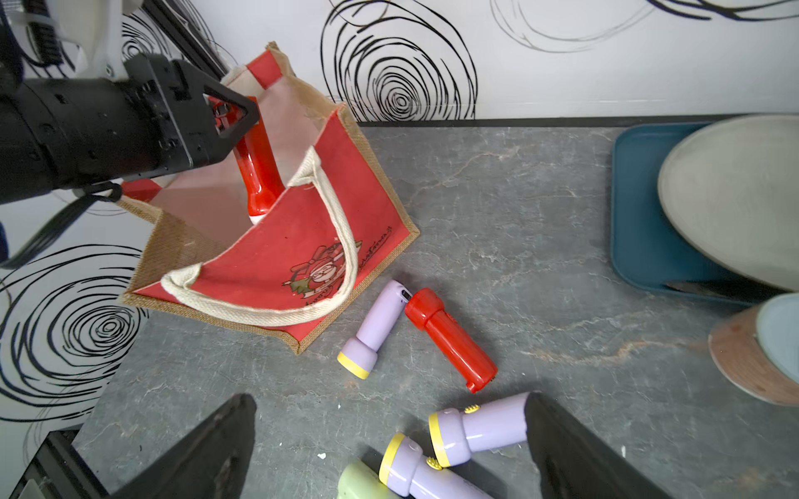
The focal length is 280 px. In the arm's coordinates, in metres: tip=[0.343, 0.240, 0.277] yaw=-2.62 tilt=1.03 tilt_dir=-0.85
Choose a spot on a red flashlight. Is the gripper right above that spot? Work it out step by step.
Red flashlight: pixel (259, 173)
Where the gripper would land: (462, 420)
Offset right in the image ≈ -0.163 m
Offset up in the image ≈ 0.202 m
Image right, in the arm's axes = (cos(yaw), sin(yaw)) = (cos(-2.62), sin(-2.62)) = (-0.867, -0.498)
Image up, in the arm's axes = (-sin(yaw), cos(yaw)) = (0.498, -0.867)
Move = offset right × image right + offset up × image up = -0.163 × (-0.867, -0.498) + 0.202 × (0.498, -0.867) = (0.242, -0.094) m
Goal = tip + move = (0.343, 0.240) + (0.242, -0.094) = (0.585, 0.146) m
Distance to move = √(0.242² + (-0.094)²) = 0.260 m
Lined up (within 0.02 m)? 0.260 ≥ 0.02, so no
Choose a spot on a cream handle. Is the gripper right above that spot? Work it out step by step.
Cream handle: pixel (351, 259)
Where the gripper would land: (462, 420)
Offset right in the image ≈ -0.082 m
Offset up in the image ≈ 0.127 m
Image right, in the arm's axes = (cos(yaw), sin(yaw)) = (cos(-2.62), sin(-2.62)) = (-0.867, -0.498)
Image up, in the arm's axes = (-sin(yaw), cos(yaw)) = (0.498, -0.867)
Move = offset right × image right + offset up × image up = -0.082 × (-0.867, -0.498) + 0.127 × (0.498, -0.867) = (0.134, -0.069) m
Goal = tip + move = (0.343, 0.240) + (0.134, -0.069) = (0.477, 0.171) m
Distance to move = √(0.134² + (-0.069)²) = 0.151 m
Lined up (within 0.02 m)? 0.151 ≥ 0.02, so no
